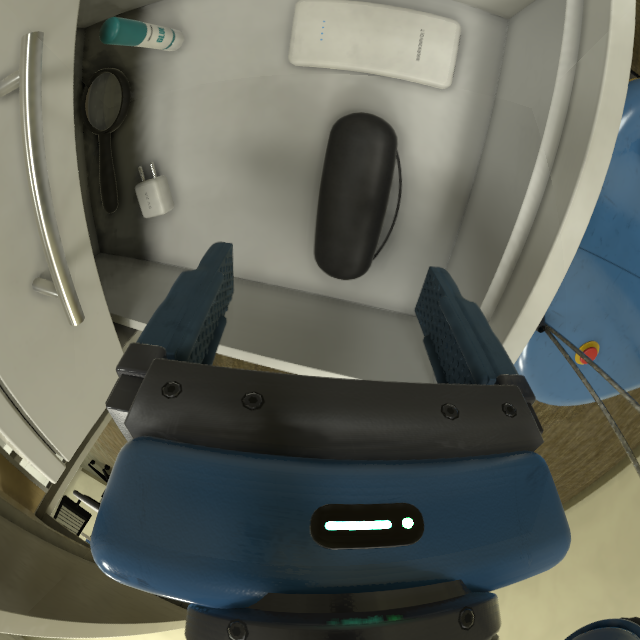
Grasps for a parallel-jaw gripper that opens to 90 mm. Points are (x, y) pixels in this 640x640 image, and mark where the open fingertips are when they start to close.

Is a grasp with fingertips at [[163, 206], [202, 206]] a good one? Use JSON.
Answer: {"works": false, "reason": "finger_hits_object"}

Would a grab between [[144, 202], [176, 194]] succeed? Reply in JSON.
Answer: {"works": true}

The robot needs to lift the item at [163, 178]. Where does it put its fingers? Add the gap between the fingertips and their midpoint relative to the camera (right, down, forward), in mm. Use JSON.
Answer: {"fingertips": [[140, 167], [180, 221]], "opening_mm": 84, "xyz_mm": [-184, -145, 308]}

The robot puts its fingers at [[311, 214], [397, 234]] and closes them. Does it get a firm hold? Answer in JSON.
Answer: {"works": true}

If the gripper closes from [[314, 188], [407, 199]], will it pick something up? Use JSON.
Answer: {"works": true}

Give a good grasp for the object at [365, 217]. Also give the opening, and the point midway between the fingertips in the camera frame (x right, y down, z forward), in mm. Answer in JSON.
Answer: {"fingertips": [[312, 188], [408, 207]], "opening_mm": 90, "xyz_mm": [37, -113, 271]}

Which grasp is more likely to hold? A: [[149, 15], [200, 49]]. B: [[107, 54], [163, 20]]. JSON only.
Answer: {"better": "B", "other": "finger_hits_object"}

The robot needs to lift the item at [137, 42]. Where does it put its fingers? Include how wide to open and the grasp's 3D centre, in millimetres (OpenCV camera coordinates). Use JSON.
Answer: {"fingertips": [[124, 56], [141, 9]], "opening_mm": 46, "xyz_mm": [-160, -244, 151]}

